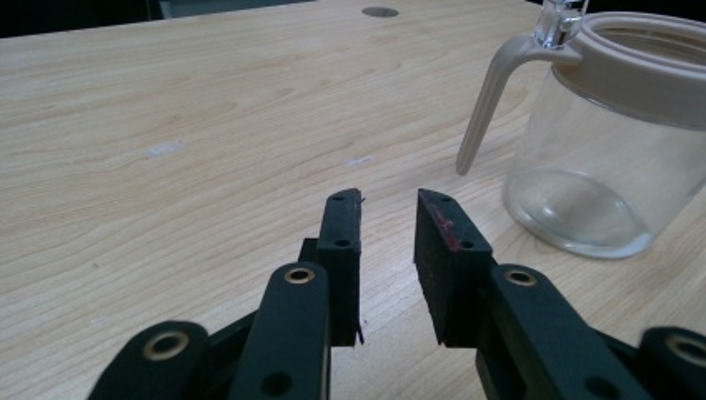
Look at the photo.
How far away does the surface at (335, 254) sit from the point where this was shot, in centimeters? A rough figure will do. Approximately 7 centimeters
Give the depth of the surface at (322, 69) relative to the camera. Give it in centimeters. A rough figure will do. Approximately 34 centimeters
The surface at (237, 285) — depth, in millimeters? Approximately 161 millimeters
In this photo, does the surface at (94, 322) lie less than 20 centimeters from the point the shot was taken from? Yes
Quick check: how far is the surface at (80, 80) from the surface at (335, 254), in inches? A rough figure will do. Approximately 13 inches
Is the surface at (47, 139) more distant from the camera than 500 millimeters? No
